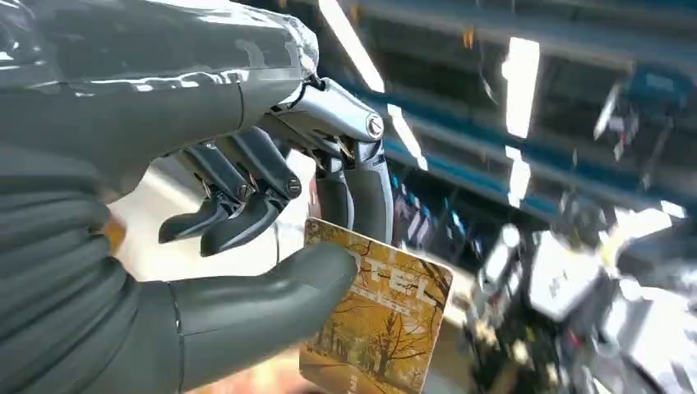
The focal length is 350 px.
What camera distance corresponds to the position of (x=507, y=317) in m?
1.904

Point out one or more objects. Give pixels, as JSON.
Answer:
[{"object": "card", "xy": [380, 315]}]

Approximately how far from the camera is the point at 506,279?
1932 mm

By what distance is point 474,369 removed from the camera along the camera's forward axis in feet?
6.351

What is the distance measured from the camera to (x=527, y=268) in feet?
6.170

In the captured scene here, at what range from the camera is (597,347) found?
1688 millimetres

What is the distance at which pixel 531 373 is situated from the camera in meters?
1.814
